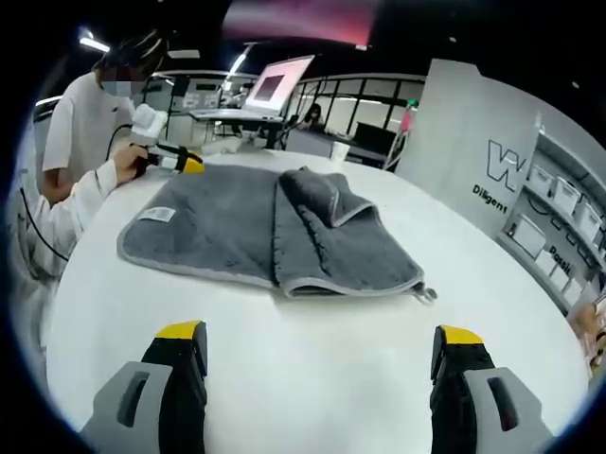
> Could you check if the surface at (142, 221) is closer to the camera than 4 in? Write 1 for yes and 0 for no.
0
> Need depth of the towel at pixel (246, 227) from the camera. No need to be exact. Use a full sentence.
The z-distance from the camera to the towel at pixel (246, 227) is 9 in.
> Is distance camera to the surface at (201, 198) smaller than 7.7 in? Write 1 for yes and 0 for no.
0
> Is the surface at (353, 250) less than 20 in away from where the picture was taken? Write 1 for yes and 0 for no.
1
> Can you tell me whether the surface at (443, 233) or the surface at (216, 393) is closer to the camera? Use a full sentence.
Depth-wise, of the surface at (443, 233) and the surface at (216, 393), the nearer is the surface at (216, 393).
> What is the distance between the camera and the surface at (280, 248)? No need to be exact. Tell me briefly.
The depth of the surface at (280, 248) is 8 in.
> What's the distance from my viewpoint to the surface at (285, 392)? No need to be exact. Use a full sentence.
The surface at (285, 392) lies at roughly 4 in from the camera.
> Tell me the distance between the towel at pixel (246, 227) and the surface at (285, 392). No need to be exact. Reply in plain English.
Straight-line distance, the towel at pixel (246, 227) to the surface at (285, 392): 7 in.
